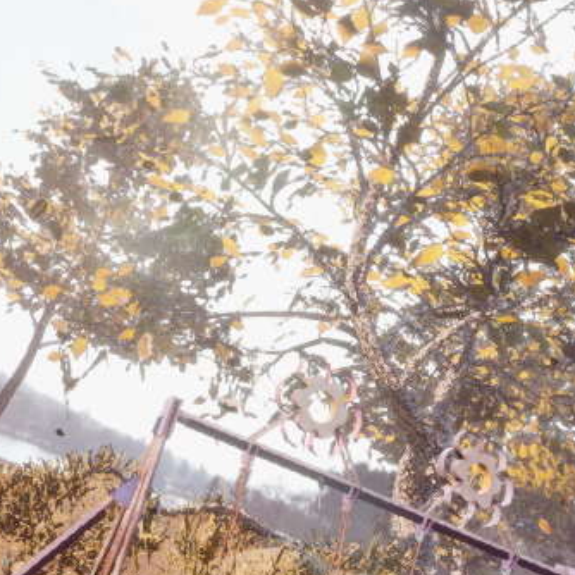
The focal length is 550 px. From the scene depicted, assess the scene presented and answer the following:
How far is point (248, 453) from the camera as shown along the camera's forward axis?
6.50 metres

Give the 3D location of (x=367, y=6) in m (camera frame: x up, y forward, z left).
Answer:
(8.75, 16.30, -2.44)

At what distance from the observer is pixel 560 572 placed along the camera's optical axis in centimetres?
816

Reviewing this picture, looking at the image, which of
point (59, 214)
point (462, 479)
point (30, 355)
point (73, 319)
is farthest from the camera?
point (73, 319)

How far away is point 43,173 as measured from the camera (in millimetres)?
30077

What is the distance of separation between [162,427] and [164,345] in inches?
794

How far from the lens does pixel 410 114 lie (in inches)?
643

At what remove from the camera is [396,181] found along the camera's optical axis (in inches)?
1191

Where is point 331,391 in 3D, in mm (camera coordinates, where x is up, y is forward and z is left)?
(-1250, 7167, -520)

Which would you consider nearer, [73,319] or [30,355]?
[30,355]

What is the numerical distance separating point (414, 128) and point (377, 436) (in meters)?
40.0

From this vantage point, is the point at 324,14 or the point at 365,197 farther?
the point at 365,197

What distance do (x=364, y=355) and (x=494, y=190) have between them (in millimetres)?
10089

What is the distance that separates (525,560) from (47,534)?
621 inches

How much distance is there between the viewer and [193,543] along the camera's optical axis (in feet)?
63.9

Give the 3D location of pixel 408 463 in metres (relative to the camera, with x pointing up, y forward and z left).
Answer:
(-7.15, 24.45, -4.95)

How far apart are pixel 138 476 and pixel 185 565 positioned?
12.5 meters

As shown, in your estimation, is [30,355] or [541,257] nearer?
[541,257]

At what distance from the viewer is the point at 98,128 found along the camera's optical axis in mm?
38327

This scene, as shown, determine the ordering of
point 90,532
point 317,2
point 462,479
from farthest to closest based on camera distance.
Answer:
point 90,532, point 317,2, point 462,479

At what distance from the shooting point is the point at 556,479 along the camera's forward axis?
47492 millimetres

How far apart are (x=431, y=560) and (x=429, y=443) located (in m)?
5.92
